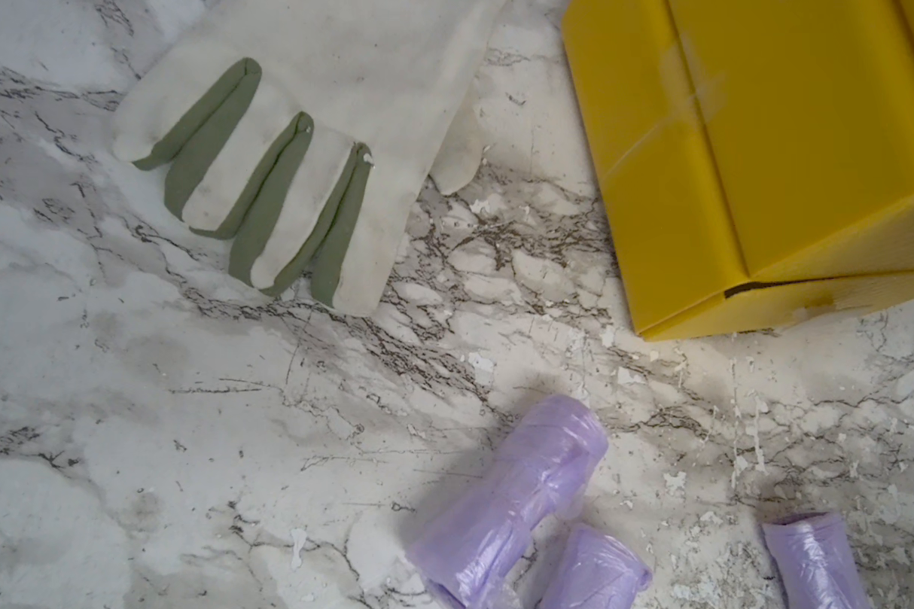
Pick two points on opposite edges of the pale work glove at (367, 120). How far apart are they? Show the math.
Actual size ≈ 15.4 cm
Endpoints: (213, 8), (459, 187)
Size in pixels = sqrt((459 - 213)^2 + (187 - 8)^2) = 304 px
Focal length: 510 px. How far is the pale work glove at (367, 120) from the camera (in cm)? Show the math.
Depth = focal length * actual size / size in pixels = 510 * 15.4 / 304 = 25.8 cm
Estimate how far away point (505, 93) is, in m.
0.31
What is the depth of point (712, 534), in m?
0.27
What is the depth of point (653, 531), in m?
0.26
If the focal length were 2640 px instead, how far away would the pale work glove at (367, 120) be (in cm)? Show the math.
Depth = focal length * actual size / size in pixels = 2640 * 15.4 / 304 = 133.7 cm
